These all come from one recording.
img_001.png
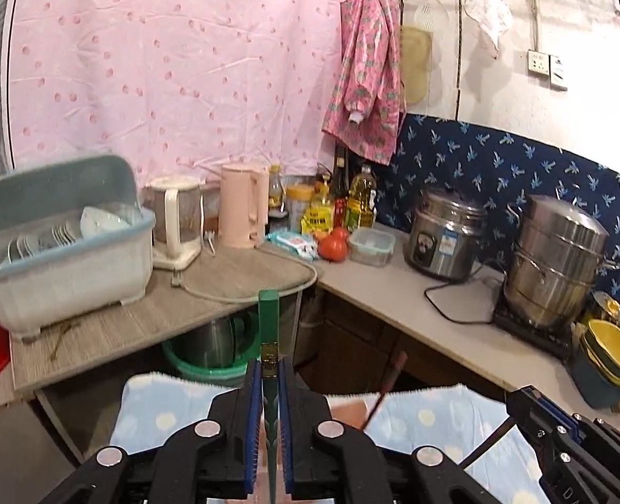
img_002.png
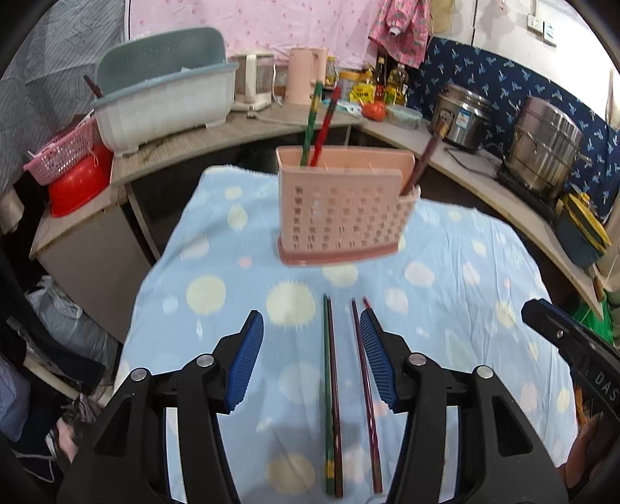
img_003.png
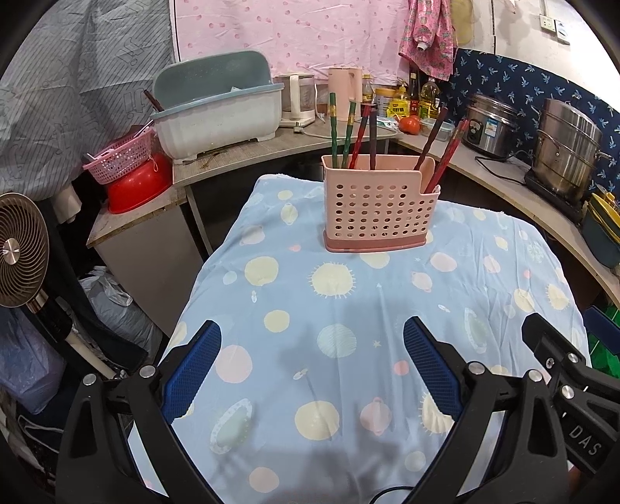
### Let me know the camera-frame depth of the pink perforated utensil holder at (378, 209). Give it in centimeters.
34.0 centimeters

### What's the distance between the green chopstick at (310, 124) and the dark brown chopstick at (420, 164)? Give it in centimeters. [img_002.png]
15.9 centimeters

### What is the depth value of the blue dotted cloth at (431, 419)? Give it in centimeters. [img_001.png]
48.2 centimeters

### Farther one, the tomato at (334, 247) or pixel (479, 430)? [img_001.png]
The tomato at (334, 247)

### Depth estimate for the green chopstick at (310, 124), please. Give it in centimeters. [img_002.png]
24.9 centimeters

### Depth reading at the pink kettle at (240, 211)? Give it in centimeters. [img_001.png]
91.6 centimeters

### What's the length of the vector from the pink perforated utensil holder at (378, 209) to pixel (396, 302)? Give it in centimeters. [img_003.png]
13.7 centimeters

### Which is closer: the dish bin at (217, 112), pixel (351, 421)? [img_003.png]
Pixel (351, 421)

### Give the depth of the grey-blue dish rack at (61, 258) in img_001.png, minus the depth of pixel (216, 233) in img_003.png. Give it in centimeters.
-46.2 centimeters

